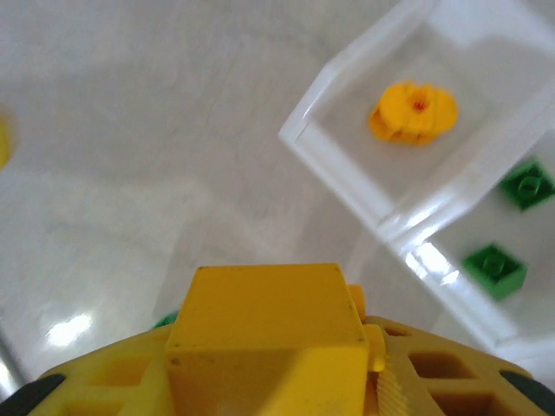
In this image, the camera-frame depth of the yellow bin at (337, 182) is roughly 25.8 centimetres.
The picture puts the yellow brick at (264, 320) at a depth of 7.2 centimetres.
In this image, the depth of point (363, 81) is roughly 30.6 centimetres.
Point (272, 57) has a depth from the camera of 30.9 centimetres.
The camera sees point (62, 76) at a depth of 29.8 centimetres.
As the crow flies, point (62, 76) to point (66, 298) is 19.2 centimetres.
